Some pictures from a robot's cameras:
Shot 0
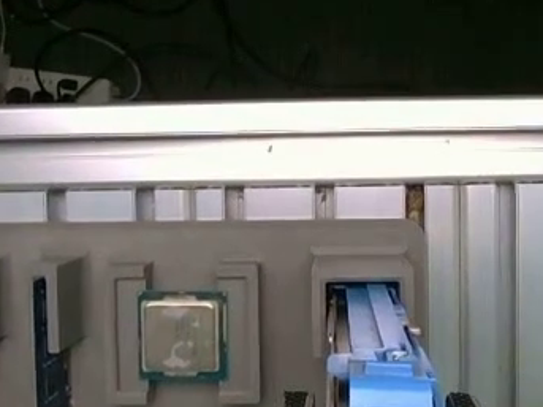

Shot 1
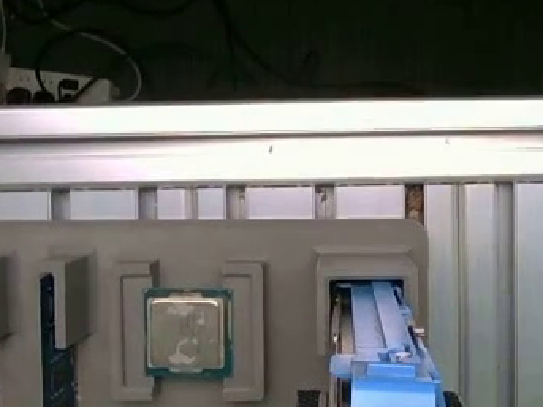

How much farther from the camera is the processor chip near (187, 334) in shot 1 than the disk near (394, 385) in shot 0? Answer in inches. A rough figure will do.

5 inches

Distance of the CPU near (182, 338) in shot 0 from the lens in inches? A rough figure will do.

10 inches

